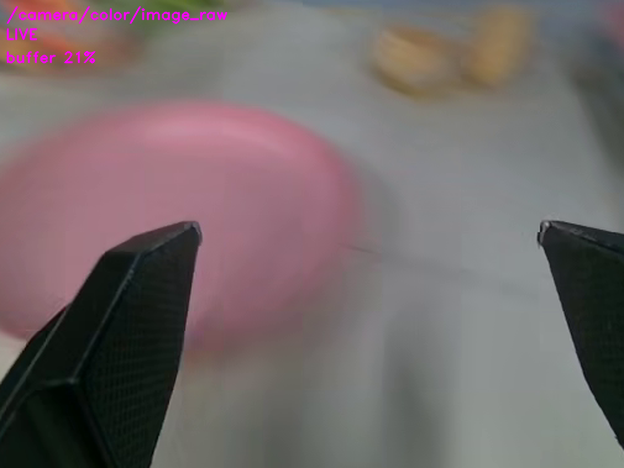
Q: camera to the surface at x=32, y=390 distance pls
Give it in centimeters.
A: 6
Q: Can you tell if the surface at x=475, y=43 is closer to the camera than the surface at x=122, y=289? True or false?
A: false
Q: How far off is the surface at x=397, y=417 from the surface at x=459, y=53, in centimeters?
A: 32
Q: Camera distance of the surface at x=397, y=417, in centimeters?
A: 19
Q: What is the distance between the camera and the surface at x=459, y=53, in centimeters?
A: 40
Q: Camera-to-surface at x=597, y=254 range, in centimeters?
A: 8
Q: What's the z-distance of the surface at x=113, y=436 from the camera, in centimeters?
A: 6
